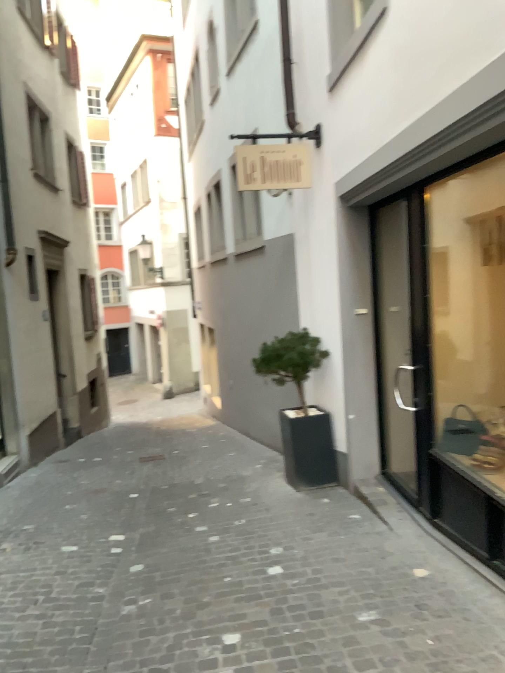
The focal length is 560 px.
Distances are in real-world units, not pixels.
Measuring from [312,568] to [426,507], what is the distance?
117 centimetres

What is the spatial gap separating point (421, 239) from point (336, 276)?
3.91 ft

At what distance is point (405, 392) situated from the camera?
4.69 m

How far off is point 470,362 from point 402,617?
5.68ft

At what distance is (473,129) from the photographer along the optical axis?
9.31ft

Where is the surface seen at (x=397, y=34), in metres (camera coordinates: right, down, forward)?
(0.92, -1.86, 3.56)

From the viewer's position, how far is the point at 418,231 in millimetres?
3717

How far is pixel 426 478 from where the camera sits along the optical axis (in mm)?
4047

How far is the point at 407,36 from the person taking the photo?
11.0 feet

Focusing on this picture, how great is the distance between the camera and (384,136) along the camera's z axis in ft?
12.5

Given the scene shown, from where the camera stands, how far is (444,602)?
2.74 metres

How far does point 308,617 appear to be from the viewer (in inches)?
106

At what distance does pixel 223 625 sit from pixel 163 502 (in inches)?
92.6

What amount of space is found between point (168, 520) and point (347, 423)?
5.55 ft

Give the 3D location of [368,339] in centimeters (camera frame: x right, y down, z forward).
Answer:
(100, 9, 483)

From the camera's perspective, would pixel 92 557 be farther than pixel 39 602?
Yes

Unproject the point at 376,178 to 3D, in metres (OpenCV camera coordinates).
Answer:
(0.92, -1.11, 4.17)

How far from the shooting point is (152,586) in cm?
326

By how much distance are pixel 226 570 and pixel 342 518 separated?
112 cm
